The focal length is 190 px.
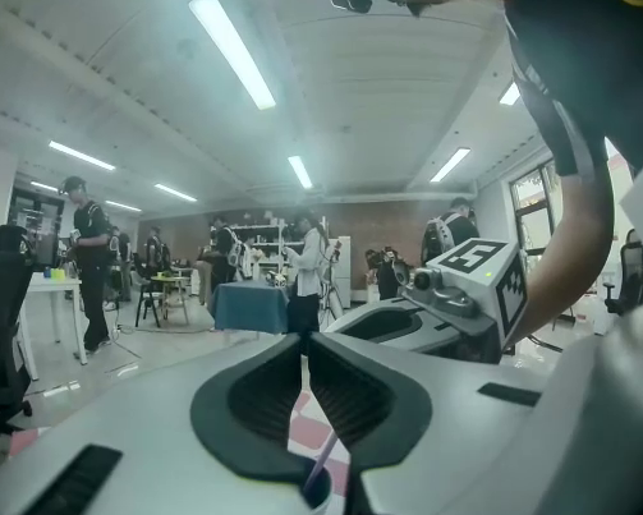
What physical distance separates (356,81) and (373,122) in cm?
77.3

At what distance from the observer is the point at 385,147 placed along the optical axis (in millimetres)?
2944

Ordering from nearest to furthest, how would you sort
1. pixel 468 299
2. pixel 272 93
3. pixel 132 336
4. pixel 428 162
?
1. pixel 468 299
2. pixel 272 93
3. pixel 132 336
4. pixel 428 162

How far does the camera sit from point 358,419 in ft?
0.209

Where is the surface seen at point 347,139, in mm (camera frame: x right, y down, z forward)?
(437, -1846, 2739)

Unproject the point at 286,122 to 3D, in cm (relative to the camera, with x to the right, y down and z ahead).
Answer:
(-43.4, -183.7, 222.8)

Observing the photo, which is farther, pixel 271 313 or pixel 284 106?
pixel 284 106

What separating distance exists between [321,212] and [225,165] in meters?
2.343

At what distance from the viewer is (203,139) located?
237.8 centimetres

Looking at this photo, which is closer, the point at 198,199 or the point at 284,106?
the point at 284,106

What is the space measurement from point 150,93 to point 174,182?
8.812 ft

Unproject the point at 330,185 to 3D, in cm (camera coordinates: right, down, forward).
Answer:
(23.2, -169.8, 440.2)

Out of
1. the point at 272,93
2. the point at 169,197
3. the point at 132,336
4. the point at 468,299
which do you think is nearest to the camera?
the point at 468,299

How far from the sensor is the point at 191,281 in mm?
4225

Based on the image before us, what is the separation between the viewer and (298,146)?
2800 mm

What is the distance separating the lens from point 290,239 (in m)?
4.307

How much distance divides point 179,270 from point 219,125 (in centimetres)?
374.4

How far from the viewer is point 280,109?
197.6 centimetres

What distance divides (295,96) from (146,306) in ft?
11.669

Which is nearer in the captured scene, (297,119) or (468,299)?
(468,299)

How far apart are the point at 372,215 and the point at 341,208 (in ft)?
2.429

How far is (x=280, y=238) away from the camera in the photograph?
4.316 metres

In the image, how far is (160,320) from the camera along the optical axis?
2.258 metres
